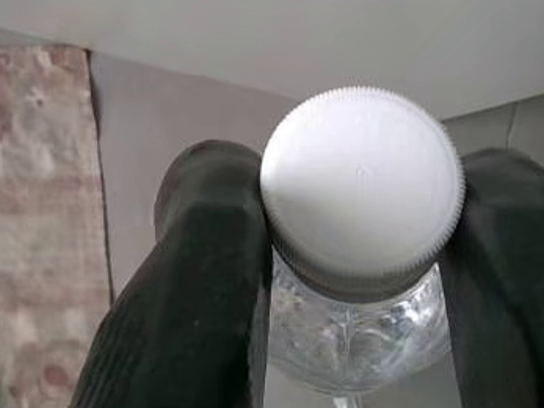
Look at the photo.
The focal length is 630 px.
the white cap - width: 29 millimetres
measured depth of the white cap: 81 millimetres
